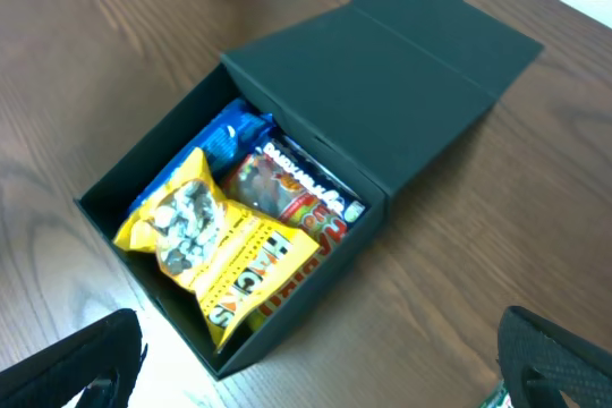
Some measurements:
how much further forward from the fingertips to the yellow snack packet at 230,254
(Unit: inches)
7.2 in

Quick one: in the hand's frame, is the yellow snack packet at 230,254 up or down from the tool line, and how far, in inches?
3.6 in down

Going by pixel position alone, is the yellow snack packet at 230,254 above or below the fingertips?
above

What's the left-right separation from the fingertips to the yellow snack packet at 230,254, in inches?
2.7 in to the left

